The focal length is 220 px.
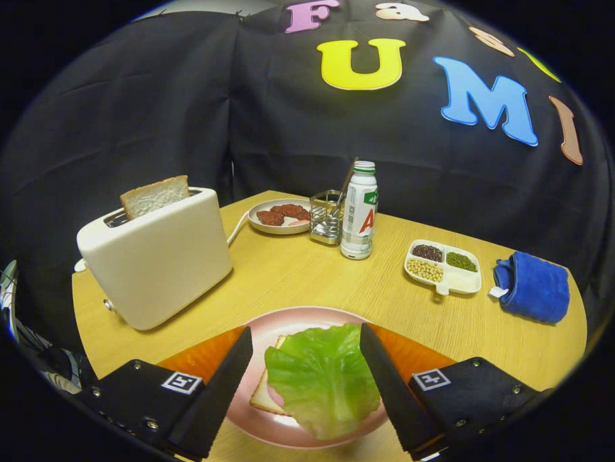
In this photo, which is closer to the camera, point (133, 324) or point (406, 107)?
point (133, 324)

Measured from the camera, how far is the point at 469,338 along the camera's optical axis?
0.699 feet

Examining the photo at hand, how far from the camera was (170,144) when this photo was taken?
67.4cm

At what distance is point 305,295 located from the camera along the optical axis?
1.064 feet

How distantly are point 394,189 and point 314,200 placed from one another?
1.081 feet

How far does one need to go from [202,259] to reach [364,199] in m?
0.282

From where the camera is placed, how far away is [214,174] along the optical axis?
0.900 m

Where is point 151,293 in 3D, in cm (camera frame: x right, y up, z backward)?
(-20.7, -9.1, -22.4)

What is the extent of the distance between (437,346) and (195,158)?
3.317 feet

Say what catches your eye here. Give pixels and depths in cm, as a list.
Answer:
- green lettuce leaf [322, 381]: 14.5 cm
- wooden table [289, 274]: 37.5 cm
- white bottle [360, 209]: 37.0 cm
- metal rack [326, 217]: 45.3 cm
- cream toaster [157, 260]: 22.9 cm
- pink plate [302, 318]: 25.8 cm

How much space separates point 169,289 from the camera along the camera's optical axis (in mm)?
251

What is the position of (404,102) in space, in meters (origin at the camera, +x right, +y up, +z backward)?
(0.293, 0.454, -0.509)

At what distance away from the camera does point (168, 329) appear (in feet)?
0.798

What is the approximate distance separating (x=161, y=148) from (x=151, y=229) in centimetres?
68.8

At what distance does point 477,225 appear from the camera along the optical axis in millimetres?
547

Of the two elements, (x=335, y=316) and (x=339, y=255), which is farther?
(x=339, y=255)

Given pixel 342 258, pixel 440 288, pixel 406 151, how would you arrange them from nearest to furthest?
pixel 440 288
pixel 342 258
pixel 406 151

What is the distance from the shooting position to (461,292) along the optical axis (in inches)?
11.55
